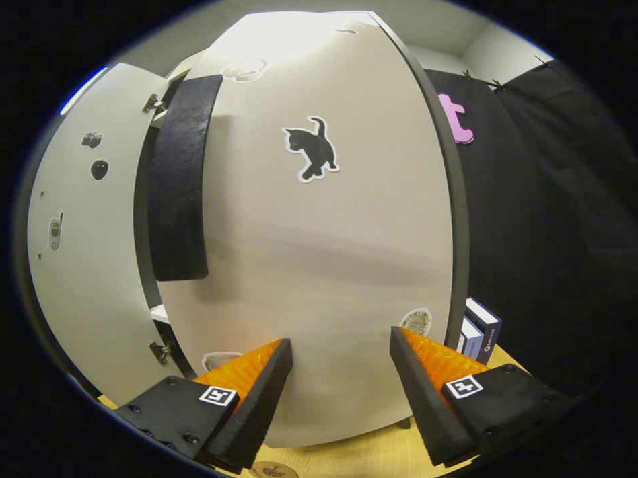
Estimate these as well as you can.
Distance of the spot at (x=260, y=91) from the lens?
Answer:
13.5 cm
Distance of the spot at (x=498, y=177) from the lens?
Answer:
56.3 cm
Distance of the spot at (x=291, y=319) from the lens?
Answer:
14.7 cm
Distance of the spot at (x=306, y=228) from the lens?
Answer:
14.7 cm
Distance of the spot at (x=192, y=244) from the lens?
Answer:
11.3 cm
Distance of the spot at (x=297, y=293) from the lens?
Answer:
14.7 cm
